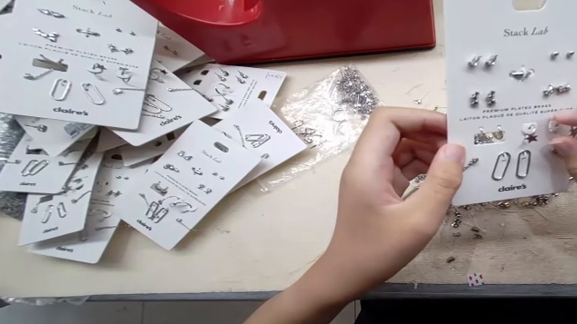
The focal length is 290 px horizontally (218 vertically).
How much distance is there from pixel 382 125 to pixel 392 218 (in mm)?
57

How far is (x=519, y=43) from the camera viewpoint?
100mm

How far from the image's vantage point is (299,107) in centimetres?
28.3

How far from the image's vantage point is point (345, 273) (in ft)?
0.46

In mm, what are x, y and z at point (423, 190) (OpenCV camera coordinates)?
(58, 16, 119)

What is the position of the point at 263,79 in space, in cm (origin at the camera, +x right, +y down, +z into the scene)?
(-1.8, -9.8, 30.0)

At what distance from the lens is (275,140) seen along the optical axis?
10.84 inches

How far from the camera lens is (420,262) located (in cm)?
20.3

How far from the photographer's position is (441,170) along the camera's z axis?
0.12 metres

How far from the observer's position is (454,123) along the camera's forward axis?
121 mm

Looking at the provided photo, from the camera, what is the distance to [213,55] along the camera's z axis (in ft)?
1.08

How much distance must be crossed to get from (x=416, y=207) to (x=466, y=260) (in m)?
0.13

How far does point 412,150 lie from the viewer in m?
0.16

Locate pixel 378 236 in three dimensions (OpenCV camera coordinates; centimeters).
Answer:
(3.8, 4.5, 12.5)
